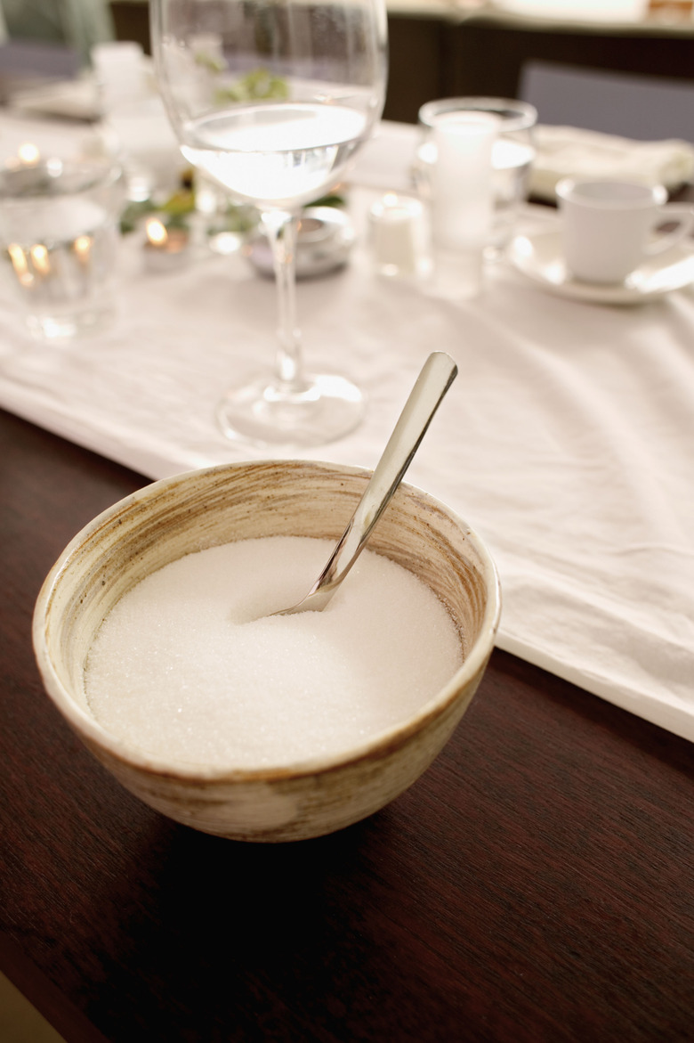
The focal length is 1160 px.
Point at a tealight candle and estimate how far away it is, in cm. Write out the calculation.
Pixel: (399, 236)
Edge pixels: (391, 192), (406, 276)
Apparent span = sqrt((406 - 391)^2 + (276 - 192)^2) = 85 px
True span: about 4.6 cm
Depth = focal length * true span / apparent span = 1160 * 4.6 / 85 = 62.8 cm
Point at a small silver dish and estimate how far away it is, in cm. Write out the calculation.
Pixel: (310, 244)
Edge pixels: (248, 260), (353, 232)
Apparent span = sqrt((353 - 248)^2 + (260 - 232)^2) = 109 px
True span: about 5.9 cm
Depth = focal length * true span / apparent span = 1160 * 5.9 / 109 = 62.8 cm
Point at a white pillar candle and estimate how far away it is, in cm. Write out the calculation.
Pixel: (462, 200)
Edge pixels: (455, 297), (466, 113)
Apparent span = sqrt((466 - 455)^2 + (297 - 113)^2) = 184 px
True span: about 9.5 cm
Depth = focal length * true span / apparent span = 1160 * 9.5 / 184 = 59.9 cm
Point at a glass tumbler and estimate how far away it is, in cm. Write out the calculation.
Pixel: (501, 158)
Edge pixels: (464, 99), (512, 237)
Apparent span = sqrt((512 - 464)^2 + (237 - 99)^2) = 146 px
True span: about 7.9 cm
Depth = focal length * true span / apparent span = 1160 * 7.9 / 146 = 62.8 cm
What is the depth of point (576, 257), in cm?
58.3
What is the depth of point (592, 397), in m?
0.510
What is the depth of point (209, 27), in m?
0.476
